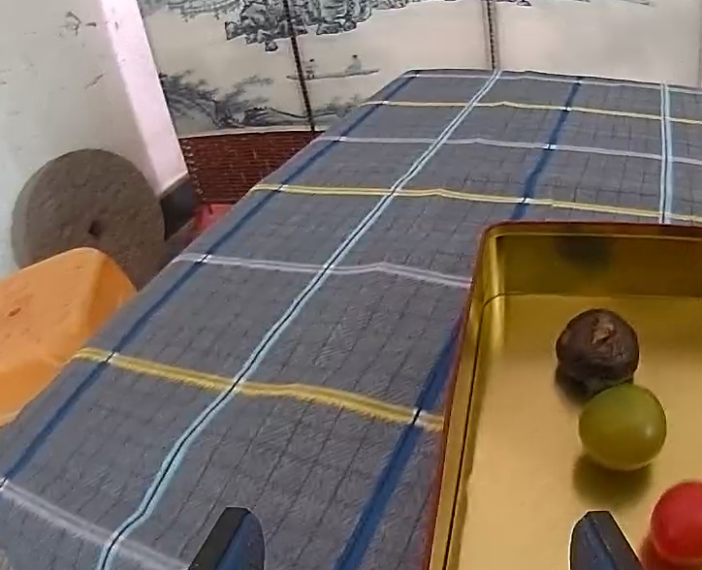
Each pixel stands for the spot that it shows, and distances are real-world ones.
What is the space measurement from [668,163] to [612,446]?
335mm

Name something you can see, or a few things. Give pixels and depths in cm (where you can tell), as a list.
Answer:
- orange stool [24, 347]: 69.7 cm
- millstone [87, 211]: 150.1 cm
- gold tin [461, 483]

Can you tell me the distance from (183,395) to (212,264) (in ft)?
0.444

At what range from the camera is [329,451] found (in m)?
0.264

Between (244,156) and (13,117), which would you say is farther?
(244,156)

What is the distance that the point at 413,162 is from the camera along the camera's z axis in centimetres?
50.8

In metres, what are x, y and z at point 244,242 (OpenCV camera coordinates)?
(-0.080, -0.033, 0.445)

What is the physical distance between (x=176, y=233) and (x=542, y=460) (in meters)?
1.765

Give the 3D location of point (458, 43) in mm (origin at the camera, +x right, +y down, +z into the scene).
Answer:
(224, -543, 1235)

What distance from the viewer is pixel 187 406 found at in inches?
12.08

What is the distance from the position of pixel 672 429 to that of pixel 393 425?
130 mm

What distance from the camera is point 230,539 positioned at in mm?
99

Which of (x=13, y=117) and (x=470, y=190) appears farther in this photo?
(x=13, y=117)

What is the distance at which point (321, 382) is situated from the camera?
30.2cm

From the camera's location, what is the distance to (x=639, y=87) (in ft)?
2.018

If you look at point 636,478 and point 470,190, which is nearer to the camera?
point 636,478

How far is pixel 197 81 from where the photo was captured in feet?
5.299

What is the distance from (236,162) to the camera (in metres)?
1.748
